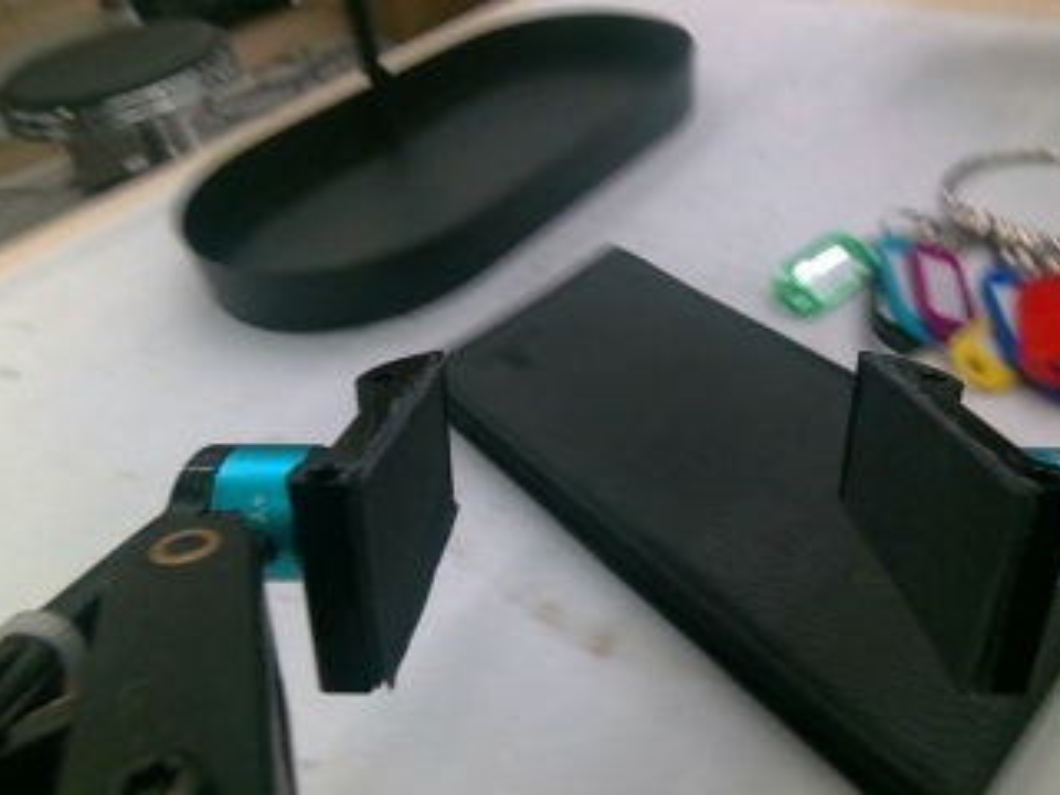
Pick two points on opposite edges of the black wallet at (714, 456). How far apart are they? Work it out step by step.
Physical size: about 18.3 cm
Opposite edges: (536, 300), (1021, 726)
Size in pixels = sqrt((1021 - 536)^2 + (726 - 300)^2) = 646 px
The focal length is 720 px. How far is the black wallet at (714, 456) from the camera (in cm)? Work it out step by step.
Distance from the camera = focal length * physical size / size in pixels = 720 * 18.3 / 646 = 20.4 cm
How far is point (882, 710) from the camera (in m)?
0.155
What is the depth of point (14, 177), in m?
1.897
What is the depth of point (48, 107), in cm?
91.8
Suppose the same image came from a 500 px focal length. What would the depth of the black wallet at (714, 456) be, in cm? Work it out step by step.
Distance from the camera = focal length * physical size / size in pixels = 500 * 18.3 / 646 = 14.2 cm
